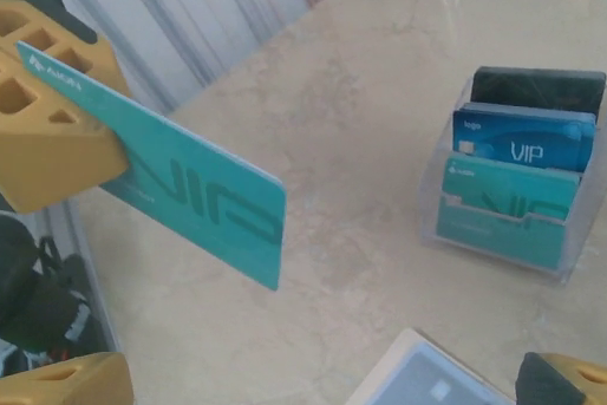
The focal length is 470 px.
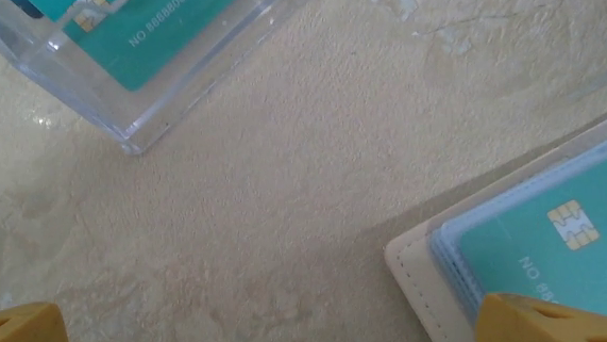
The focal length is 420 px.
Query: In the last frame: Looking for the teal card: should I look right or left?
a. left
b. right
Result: b. right
